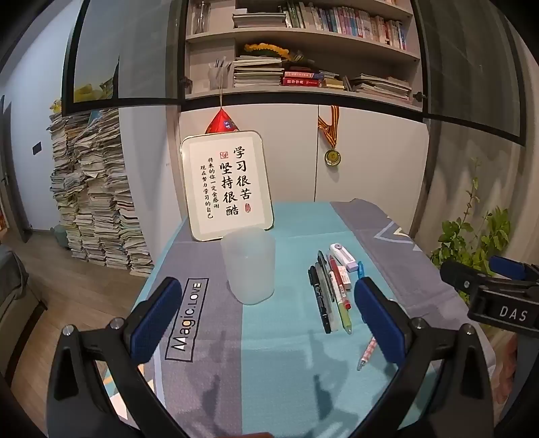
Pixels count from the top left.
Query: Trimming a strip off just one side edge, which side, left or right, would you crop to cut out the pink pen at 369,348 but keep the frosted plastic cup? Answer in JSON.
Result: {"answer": "right"}
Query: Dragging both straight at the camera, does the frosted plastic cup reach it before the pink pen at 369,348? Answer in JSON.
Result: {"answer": "no"}
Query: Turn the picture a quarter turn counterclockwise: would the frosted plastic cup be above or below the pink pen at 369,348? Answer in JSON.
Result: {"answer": "below"}
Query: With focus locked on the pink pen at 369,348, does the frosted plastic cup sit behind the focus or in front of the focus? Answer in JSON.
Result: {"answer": "behind the focus"}
